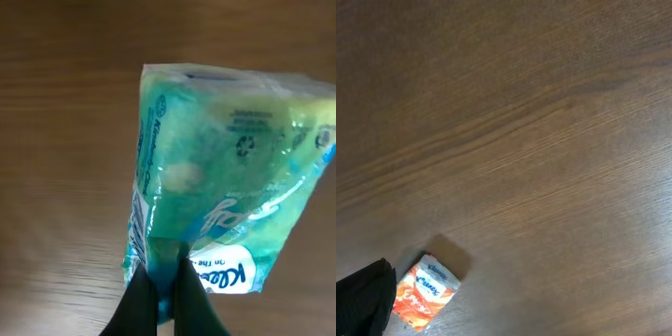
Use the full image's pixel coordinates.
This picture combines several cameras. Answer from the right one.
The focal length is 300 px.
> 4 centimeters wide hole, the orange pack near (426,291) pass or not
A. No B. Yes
A.
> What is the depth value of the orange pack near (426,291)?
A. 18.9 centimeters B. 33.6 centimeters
B.
